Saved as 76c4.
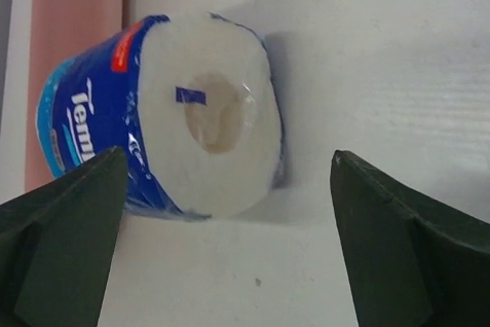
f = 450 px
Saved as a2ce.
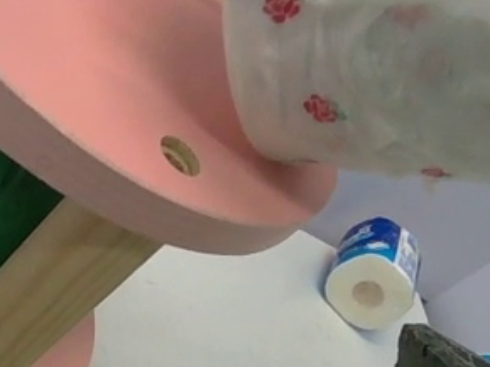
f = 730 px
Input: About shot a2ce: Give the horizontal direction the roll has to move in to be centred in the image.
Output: Left
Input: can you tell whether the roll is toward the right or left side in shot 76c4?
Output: Left
